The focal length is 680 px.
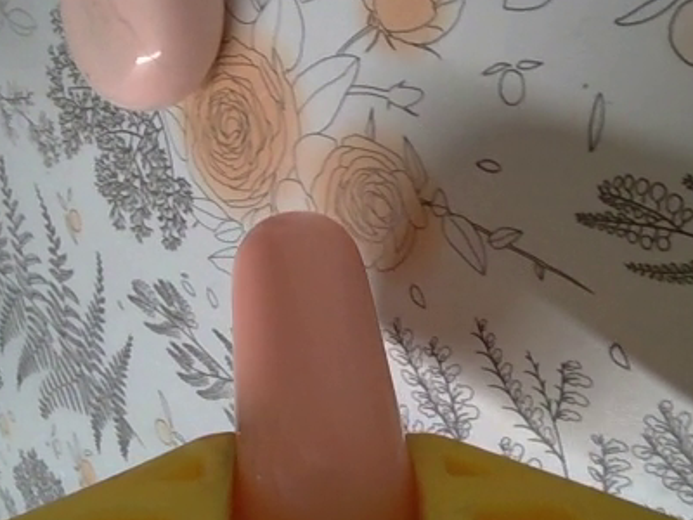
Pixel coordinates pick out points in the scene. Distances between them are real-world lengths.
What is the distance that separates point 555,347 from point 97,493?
74mm

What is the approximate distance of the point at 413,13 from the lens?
11.6 cm

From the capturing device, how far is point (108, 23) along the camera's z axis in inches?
5.58

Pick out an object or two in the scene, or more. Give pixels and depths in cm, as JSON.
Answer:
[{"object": "pink rounded charging case", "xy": [307, 349], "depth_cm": 8.7}]

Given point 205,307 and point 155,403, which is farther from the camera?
point 155,403

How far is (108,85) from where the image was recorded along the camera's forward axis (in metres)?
0.15

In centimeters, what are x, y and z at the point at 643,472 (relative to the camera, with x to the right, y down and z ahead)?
(4.6, 3.3, 10.9)

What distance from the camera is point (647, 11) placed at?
92mm

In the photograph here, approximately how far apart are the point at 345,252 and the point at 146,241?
105 millimetres

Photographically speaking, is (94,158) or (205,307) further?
(94,158)

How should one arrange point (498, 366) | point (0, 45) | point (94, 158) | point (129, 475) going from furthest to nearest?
1. point (0, 45)
2. point (94, 158)
3. point (498, 366)
4. point (129, 475)

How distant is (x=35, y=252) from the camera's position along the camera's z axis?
9.59 inches

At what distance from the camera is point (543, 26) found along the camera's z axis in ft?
0.33

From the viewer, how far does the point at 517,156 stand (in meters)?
0.11

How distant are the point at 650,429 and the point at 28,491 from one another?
11.27 inches

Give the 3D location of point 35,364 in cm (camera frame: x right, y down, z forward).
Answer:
(-12.4, 4.2, 26.8)

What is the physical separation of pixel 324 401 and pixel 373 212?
0.06m

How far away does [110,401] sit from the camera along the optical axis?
0.750 feet
